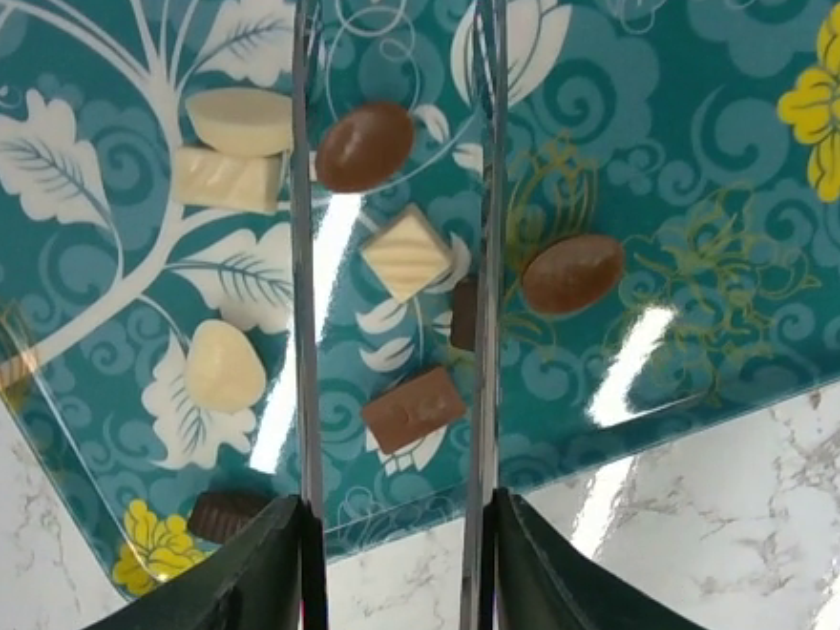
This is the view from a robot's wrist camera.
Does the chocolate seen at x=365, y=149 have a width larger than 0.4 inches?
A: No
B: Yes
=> B
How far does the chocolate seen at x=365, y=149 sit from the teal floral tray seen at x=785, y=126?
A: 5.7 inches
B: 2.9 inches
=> A
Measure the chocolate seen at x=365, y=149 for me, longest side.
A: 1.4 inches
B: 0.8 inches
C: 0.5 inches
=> A
